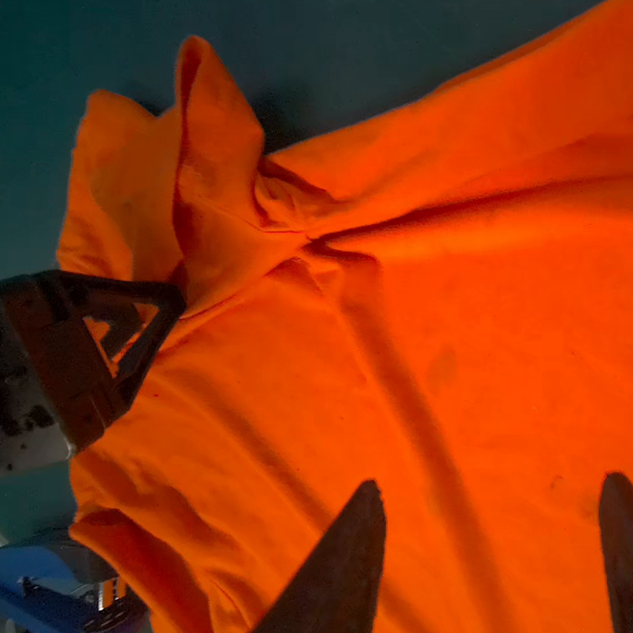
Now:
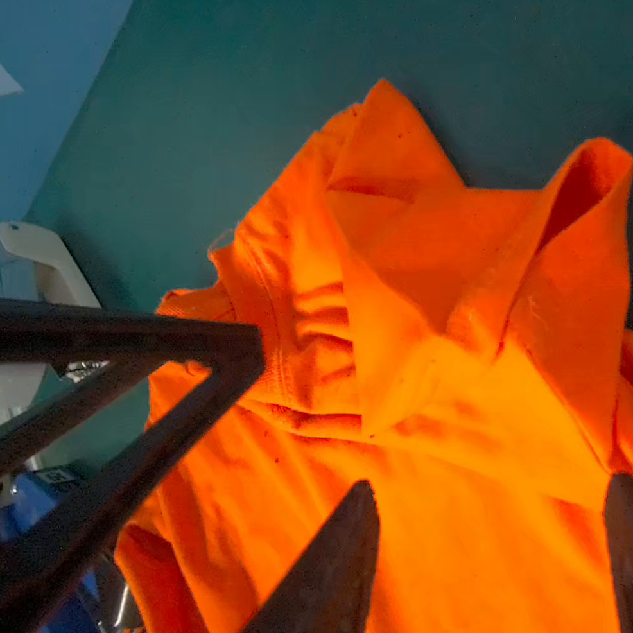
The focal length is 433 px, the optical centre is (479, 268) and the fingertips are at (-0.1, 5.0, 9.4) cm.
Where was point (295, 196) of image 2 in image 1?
[84, 207]
